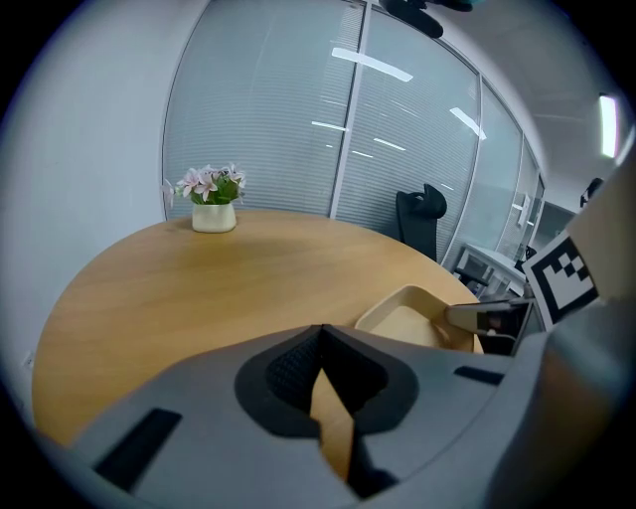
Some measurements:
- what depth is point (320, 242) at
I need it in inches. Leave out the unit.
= 16.0
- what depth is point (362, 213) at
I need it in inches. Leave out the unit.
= 33.7
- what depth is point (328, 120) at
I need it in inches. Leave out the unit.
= 23.6
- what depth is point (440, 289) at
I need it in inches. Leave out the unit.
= 10.9
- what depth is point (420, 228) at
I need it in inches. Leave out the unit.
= 29.5
